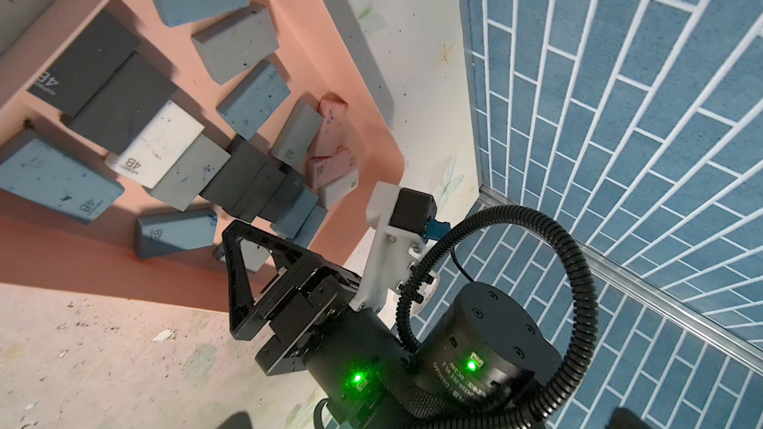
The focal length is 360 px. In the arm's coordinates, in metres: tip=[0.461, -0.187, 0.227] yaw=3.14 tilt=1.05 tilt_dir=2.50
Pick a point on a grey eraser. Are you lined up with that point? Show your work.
Grey eraser: pixel (233, 43)
Spot straight below the gripper: (58, 102)
Offset right in the image: about 0.079 m
Offset up in the image: about -0.017 m (as if seen from straight overhead; perspective puts the point's pixel above the landing spot)
Image right, in the arm's axes = (cos(yaw), sin(yaw)) = (cos(3.14), sin(3.14)) = (-1.000, 0.002)
Image up, in the arm's axes = (-sin(yaw), cos(yaw)) = (-0.002, -1.000)
Move = offset right * image right + offset up * image up = 0.079 * (-1.000, 0.002) + (-0.017) * (-0.002, -1.000) = (-0.079, 0.017) m
Target = tip + move = (0.461, -0.187) + (-0.079, 0.017) = (0.382, -0.170) m
Length of the move = sqrt((-0.079)^2 + 0.017^2) = 0.081 m
Lined up (within 0.02 m)? 0.081 >= 0.02, so no
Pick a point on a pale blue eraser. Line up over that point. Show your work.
Pale blue eraser: pixel (258, 96)
Spot straight below the gripper: (58, 102)
Offset right in the image: about 0.078 m
Offset up in the image: about -0.052 m
Image right, in the arm's axes = (cos(yaw), sin(yaw)) = (cos(3.14), sin(3.14)) = (-1.000, 0.002)
Image up, in the arm's axes = (-sin(yaw), cos(yaw)) = (-0.002, -1.000)
Move = offset right * image right + offset up * image up = 0.078 * (-1.000, 0.002) + (-0.052) * (-0.002, -1.000) = (-0.078, 0.052) m
Target = tip + move = (0.461, -0.187) + (-0.078, 0.052) = (0.383, -0.135) m
Length of the move = sqrt((-0.078)^2 + 0.052^2) = 0.094 m
Lined up to begin with (within 0.02 m)? 0.094 >= 0.02, so no
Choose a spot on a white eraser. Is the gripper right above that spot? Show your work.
White eraser: pixel (172, 129)
Spot straight below the gripper: (58, 102)
Offset right in the image: about 0.027 m
Offset up in the image: about -0.038 m
Image right, in the arm's axes = (cos(yaw), sin(yaw)) = (cos(3.14), sin(3.14)) = (-1.000, 0.002)
Image up, in the arm's axes = (-sin(yaw), cos(yaw)) = (-0.002, -1.000)
Move = offset right * image right + offset up * image up = 0.027 * (-1.000, 0.002) + (-0.038) * (-0.002, -1.000) = (-0.027, 0.038) m
Target = tip + move = (0.461, -0.187) + (-0.027, 0.038) = (0.434, -0.149) m
Length of the move = sqrt((-0.027)^2 + 0.038^2) = 0.047 m
Lined up (within 0.02 m)? 0.047 >= 0.02, so no
